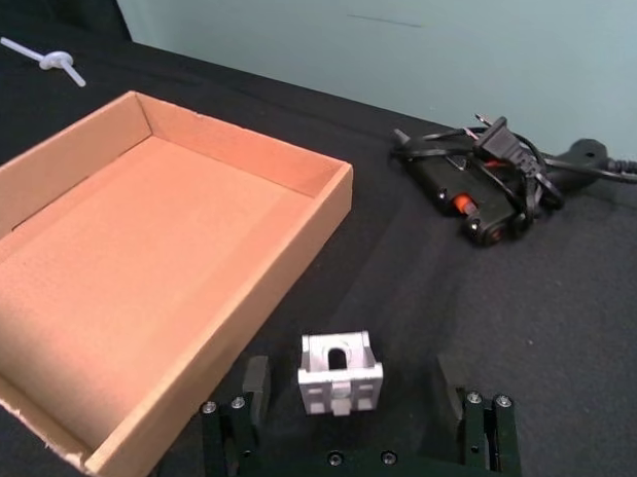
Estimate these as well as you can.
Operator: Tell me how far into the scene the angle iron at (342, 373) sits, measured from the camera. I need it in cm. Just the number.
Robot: 16.7
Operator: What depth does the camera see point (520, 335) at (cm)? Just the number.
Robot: 21.8
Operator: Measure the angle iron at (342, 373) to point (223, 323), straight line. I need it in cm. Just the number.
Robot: 5.8
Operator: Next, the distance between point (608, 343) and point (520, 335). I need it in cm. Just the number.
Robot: 4.5
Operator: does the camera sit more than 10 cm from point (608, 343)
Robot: yes
